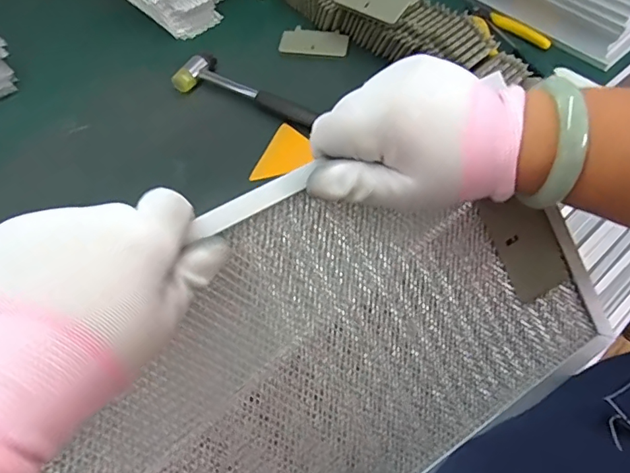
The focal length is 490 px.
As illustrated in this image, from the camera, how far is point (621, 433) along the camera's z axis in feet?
0.69

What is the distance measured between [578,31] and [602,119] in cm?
40.3

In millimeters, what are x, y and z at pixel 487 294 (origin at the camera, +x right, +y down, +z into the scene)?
(114, 38, 325)

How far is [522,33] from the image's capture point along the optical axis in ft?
2.01

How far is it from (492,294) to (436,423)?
91mm

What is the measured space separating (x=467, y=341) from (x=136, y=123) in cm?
44.3

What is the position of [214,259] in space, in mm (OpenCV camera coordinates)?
(-49, 11, 240)

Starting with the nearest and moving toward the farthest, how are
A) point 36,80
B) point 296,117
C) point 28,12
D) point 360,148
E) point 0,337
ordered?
point 0,337
point 360,148
point 296,117
point 36,80
point 28,12

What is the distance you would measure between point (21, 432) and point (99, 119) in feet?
1.58

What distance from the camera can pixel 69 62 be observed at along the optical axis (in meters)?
0.63

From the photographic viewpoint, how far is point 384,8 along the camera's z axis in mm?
563

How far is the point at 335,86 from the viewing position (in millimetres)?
569

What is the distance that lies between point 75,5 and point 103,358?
0.68 metres

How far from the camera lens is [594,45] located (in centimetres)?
57.3

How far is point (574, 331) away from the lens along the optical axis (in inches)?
13.41

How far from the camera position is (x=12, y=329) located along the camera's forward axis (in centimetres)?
17.5

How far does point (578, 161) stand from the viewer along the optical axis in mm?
256

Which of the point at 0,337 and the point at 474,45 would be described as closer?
the point at 0,337

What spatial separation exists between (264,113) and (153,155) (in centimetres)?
13.3

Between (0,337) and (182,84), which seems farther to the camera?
(182,84)

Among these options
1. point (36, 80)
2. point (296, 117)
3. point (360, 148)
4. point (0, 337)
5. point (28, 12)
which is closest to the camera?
point (0, 337)

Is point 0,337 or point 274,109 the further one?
point 274,109

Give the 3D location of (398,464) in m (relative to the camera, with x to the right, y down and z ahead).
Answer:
(0.052, 0.142, 0.306)
